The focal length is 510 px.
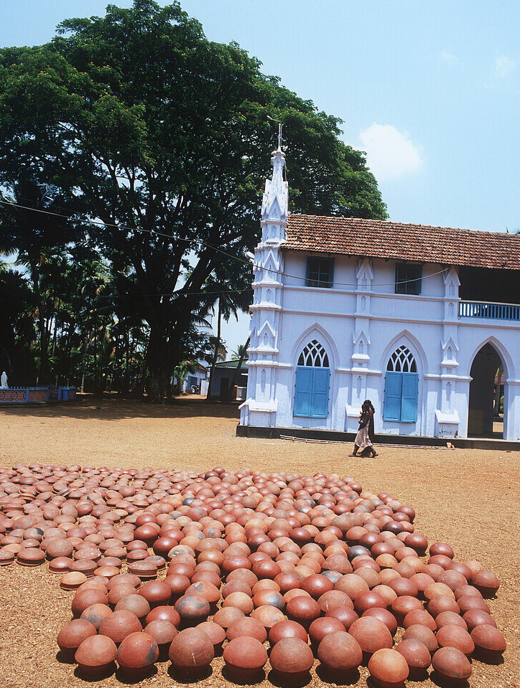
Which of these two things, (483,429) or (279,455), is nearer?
(279,455)

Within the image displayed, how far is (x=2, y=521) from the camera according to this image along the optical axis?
585cm

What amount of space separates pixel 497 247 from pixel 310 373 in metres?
8.76

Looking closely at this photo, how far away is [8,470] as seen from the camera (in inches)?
345

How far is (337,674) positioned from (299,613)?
625mm

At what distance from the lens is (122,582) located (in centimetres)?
424

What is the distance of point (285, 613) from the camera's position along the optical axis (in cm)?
417

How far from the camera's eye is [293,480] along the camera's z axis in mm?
8510

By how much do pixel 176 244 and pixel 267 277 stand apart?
10771 millimetres

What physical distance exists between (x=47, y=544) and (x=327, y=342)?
46.0 ft

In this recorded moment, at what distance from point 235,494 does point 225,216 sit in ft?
66.2

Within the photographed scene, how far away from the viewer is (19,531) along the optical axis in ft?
18.4

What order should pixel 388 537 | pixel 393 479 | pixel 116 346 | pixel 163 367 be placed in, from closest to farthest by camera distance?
pixel 388 537
pixel 393 479
pixel 163 367
pixel 116 346

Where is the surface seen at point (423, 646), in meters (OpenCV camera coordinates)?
(1.16, 2.15, 3.58)

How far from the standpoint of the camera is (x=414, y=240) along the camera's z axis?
743 inches

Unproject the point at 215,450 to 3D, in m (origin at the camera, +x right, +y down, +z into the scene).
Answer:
(-1.16, 2.81, 13.38)

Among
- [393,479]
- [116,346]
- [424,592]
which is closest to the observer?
[424,592]

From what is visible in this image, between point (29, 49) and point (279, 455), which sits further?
point (29, 49)

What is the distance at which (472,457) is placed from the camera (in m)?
15.1

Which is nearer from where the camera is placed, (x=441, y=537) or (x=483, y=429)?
(x=441, y=537)

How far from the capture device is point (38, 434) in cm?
1509

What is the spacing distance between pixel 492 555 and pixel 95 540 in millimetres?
4493

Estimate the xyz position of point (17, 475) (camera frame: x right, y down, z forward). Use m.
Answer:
(-3.91, 2.12, 8.27)
